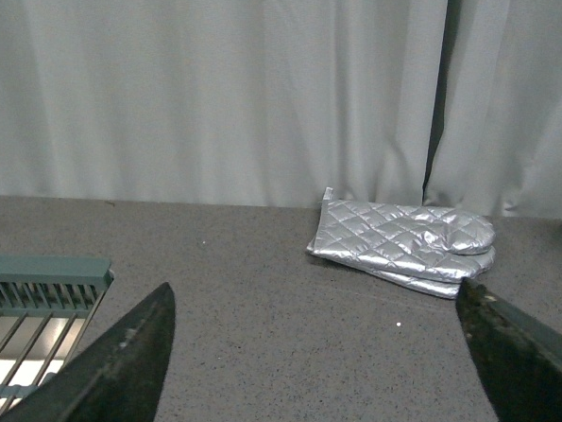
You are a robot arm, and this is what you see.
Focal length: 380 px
The green rack located at (x=31, y=303) — depth, in cm?
Answer: Close to 47.7 centimeters.
Is point (x=143, y=274) out past 100 centimeters from the camera?
Answer: no
Point (x=318, y=415) and point (x=310, y=257): which is further from the camera?
Answer: Point (x=310, y=257) is further.
So how far away from us is point (x=228, y=222) in this picture, in cm?
Answer: Close to 61.6 centimeters.
Depth ordering question: point (x=230, y=200) in front of point (x=466, y=40) relative to the camera?
Answer: no
